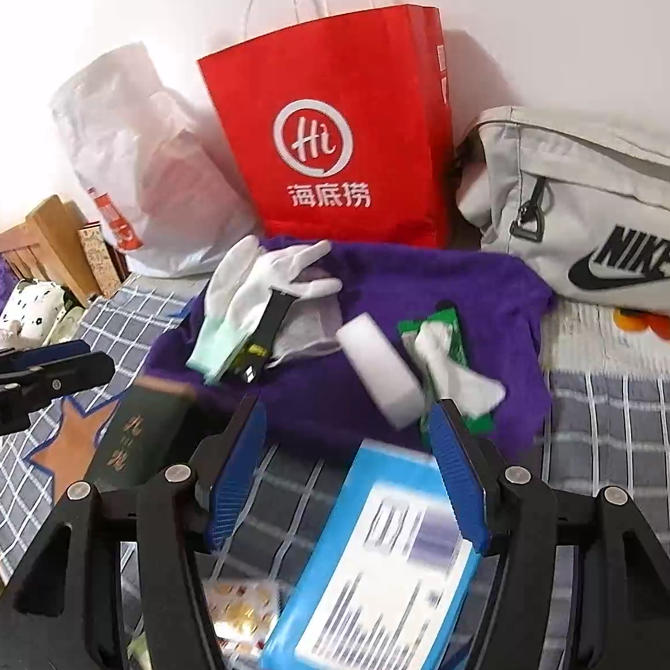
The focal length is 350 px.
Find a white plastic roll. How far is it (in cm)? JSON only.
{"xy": [386, 376], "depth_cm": 23.5}
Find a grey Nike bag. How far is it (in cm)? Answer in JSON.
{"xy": [625, 216], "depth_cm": 22.8}
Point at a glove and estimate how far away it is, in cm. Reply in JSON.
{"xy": [275, 270], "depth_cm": 33.1}
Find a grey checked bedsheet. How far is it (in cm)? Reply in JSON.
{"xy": [596, 428], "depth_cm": 21.4}
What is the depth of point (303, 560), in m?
0.201
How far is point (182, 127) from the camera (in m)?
0.379
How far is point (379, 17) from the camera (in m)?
0.204
